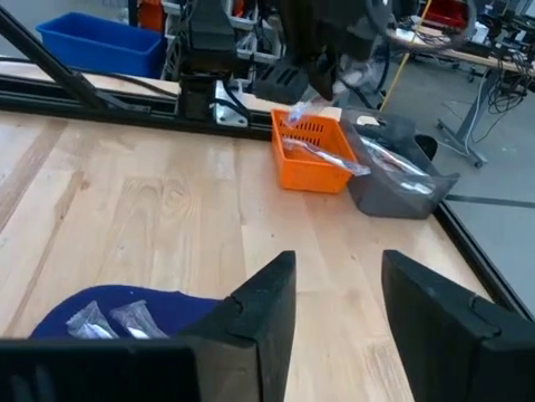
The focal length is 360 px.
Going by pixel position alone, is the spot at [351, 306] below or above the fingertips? In the picture, the spot at [351, 306] is below the fingertips.
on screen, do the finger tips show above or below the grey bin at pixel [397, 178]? In the 2D image, the finger tips are below the grey bin at pixel [397, 178].
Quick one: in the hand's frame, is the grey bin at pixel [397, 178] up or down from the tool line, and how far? In the gripper's own frame, the vertical correction needed to align with the grey bin at pixel [397, 178] is 8.6 centimetres down.
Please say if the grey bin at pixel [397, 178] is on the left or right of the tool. Right, I think.
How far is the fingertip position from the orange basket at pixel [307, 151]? The gap is 44.3 centimetres.
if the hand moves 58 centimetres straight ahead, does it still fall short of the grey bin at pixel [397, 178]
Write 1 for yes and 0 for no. 0
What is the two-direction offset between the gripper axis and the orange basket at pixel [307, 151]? It's 0.4 centimetres to the left and 6.2 centimetres down in the gripper's frame.
